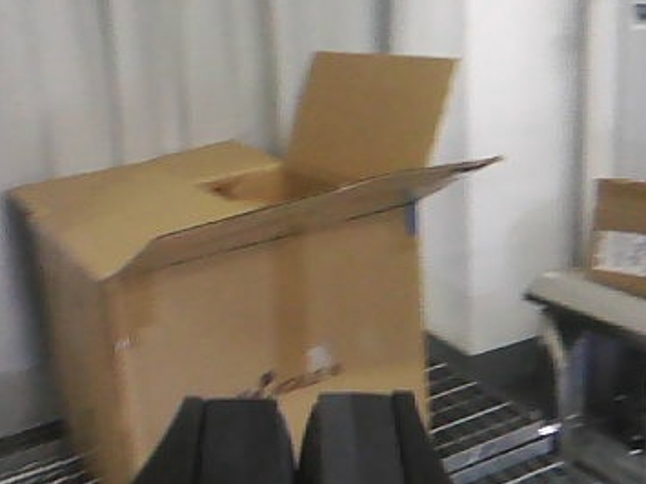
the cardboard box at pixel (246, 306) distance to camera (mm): 1227
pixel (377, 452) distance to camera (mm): 97
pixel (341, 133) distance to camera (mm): 1559
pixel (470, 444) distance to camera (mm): 1534
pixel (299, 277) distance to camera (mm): 1261
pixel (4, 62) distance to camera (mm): 1605
